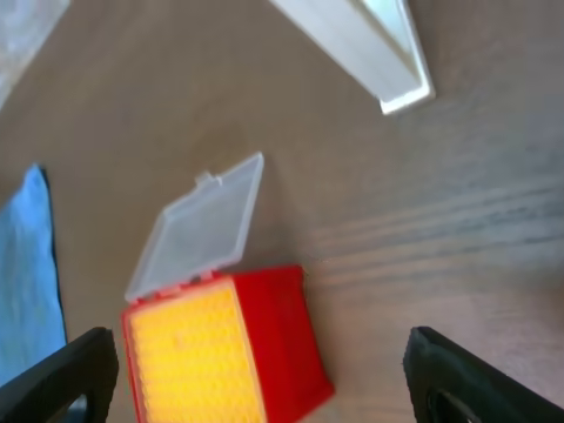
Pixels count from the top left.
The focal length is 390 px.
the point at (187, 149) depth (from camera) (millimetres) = 322
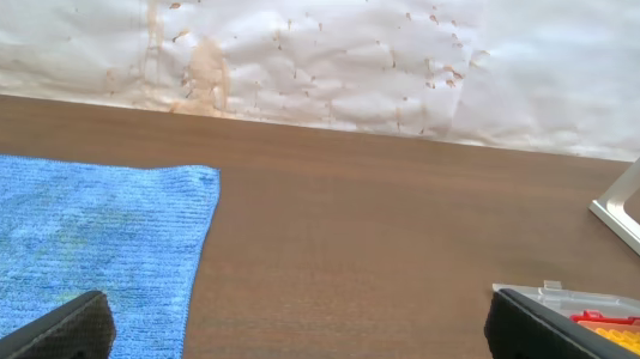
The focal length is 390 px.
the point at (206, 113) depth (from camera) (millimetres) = 611
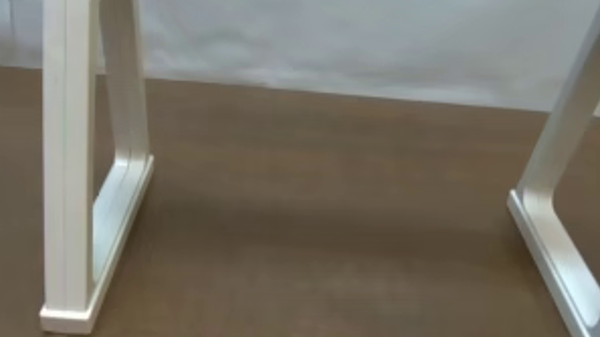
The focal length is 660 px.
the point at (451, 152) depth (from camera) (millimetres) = 554
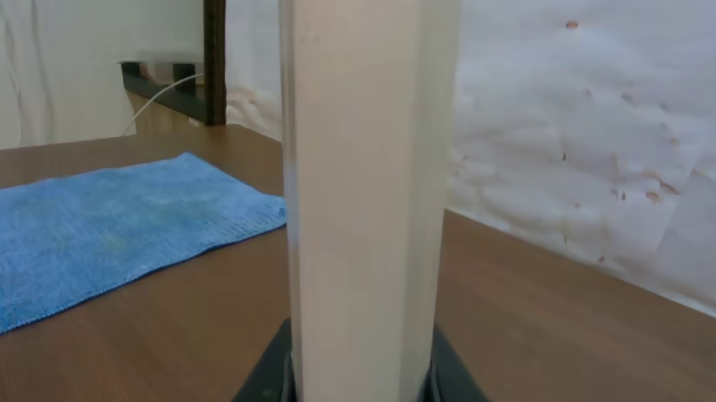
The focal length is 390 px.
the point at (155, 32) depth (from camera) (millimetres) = 1457
